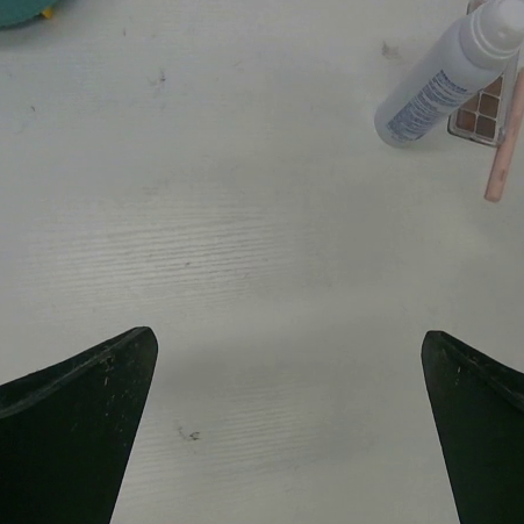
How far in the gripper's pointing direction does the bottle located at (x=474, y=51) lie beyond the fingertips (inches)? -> Something like 7.2 in.
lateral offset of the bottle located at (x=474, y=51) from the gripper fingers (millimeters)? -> Close to 100 mm right.
